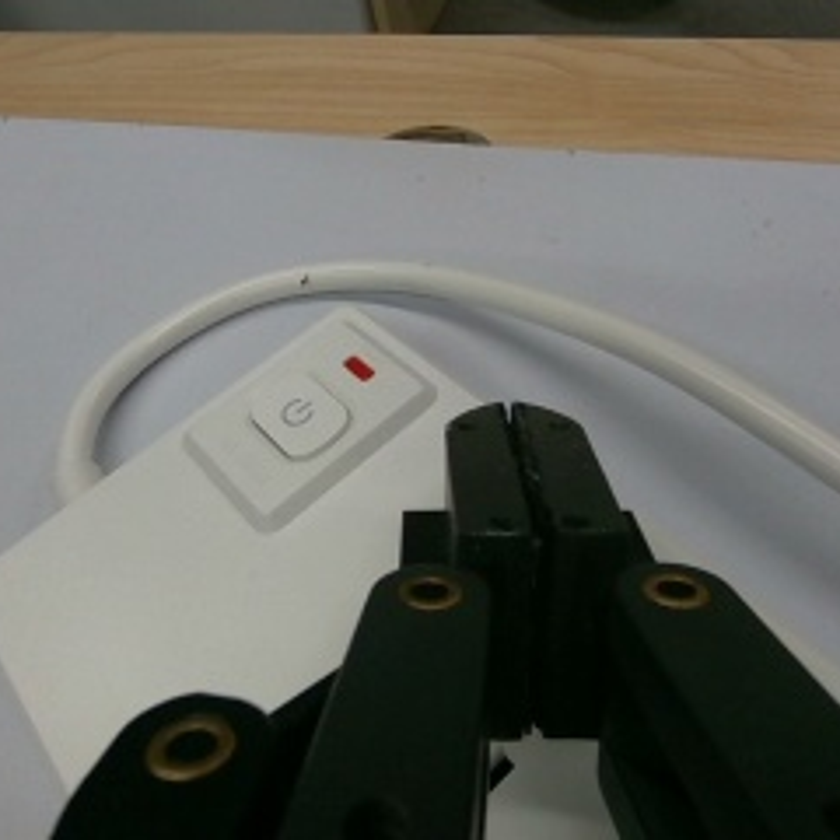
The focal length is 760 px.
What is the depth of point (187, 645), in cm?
11.2
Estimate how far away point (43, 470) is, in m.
0.169
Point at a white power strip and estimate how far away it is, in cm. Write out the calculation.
Pixel: (190, 586)
Opposite edges: (30, 711), (465, 393)
Apparent span = √((465 - 30)² + (711 - 393)²) = 539 px
Physical span ≈ 8.3 cm
Depth = focal length × physical span / apparent span = 760 × 8.3 / 539 = 11.7 cm
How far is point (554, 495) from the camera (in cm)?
8.2
